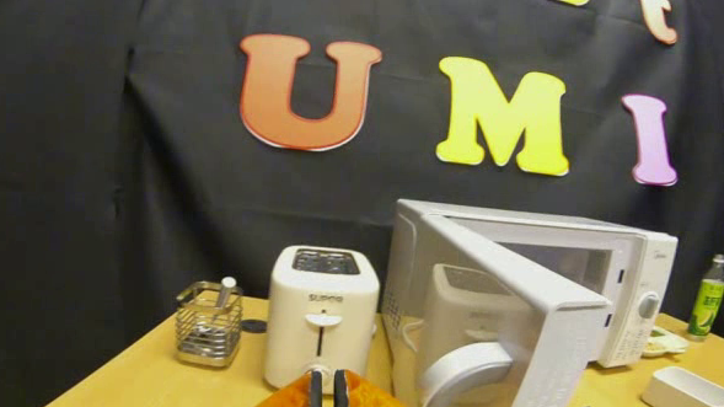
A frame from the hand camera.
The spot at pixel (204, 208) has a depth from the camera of 76.8 cm.
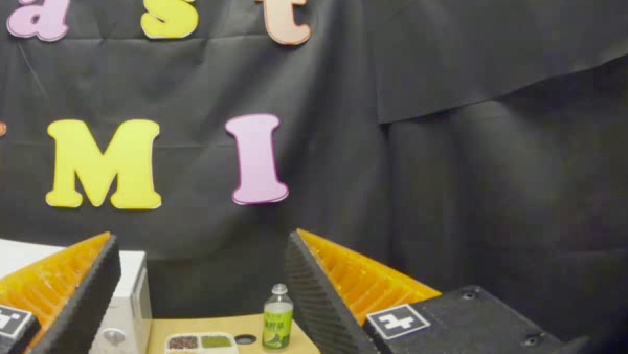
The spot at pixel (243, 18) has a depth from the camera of 96.0 cm.
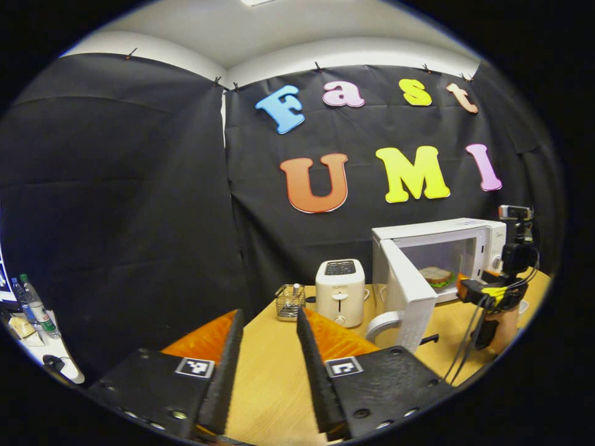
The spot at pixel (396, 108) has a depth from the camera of 77.8 cm.
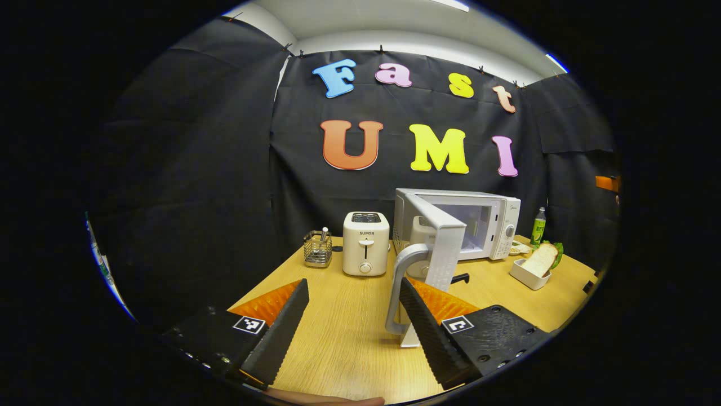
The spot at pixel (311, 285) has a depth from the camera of 38.4 cm.
